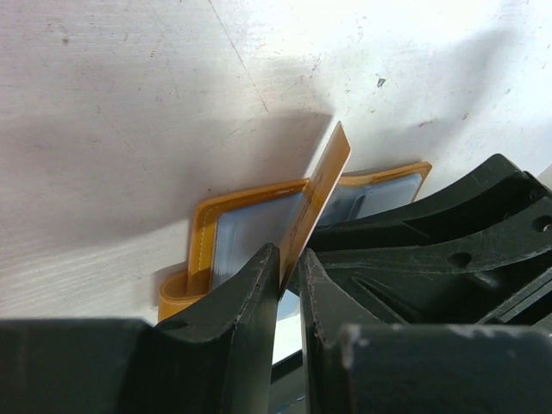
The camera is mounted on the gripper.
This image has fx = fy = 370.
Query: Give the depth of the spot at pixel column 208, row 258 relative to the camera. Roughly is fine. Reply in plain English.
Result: Close to 17 centimeters.
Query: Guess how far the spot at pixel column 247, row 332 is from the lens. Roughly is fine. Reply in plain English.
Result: Somewhere near 8 centimeters.
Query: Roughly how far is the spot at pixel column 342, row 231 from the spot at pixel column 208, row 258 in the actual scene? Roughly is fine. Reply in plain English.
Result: Roughly 6 centimeters.
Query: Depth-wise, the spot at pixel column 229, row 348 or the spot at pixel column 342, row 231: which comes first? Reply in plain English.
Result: the spot at pixel column 229, row 348
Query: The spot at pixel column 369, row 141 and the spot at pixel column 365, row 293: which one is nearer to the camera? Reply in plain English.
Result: The spot at pixel column 365, row 293, by the look of it.
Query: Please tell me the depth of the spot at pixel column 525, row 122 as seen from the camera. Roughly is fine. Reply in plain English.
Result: Roughly 29 centimeters.
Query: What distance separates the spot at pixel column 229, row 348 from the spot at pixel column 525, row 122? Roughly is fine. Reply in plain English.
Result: Looks like 33 centimeters.
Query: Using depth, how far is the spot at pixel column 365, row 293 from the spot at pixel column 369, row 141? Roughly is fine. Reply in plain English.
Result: 8 centimeters
